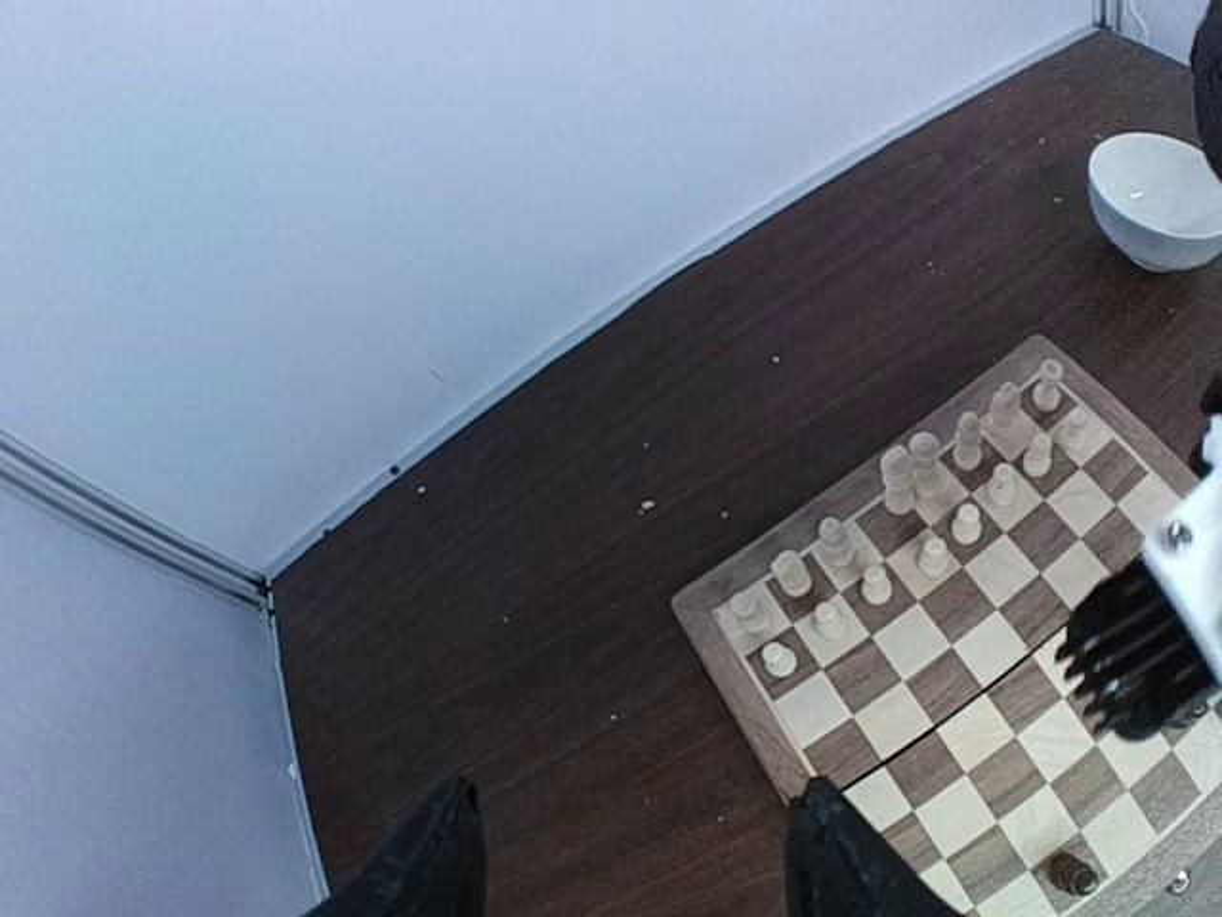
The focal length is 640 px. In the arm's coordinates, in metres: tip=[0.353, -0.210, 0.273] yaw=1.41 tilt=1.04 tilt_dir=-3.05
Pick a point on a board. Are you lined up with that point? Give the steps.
Board: at (940, 715)
Where the gripper would land, going straight down: (827, 822)
Error right in the picture ≈ 0.063 m
Error up in the picture ≈ 0.046 m
Picture right, in the arm's axes = (cos(yaw), sin(yaw)) = (cos(1.41), sin(1.41)) = (0.160, 0.987)
Picture up, in the arm's axes = (-sin(yaw), cos(yaw)) = (-0.987, 0.160)
Move = error right · picture right + error up · picture up = 0.063 · (0.160, 0.987) + 0.046 · (-0.987, 0.160) = (-0.035, 0.070) m
Target = tip + move = (0.353, -0.210) + (-0.035, 0.070) = (0.318, -0.140) m
Distance to move = √((-0.035)² + 0.070²) = 0.078 m
Lined up (within 0.02 m)? 0.078 ≥ 0.02, so no
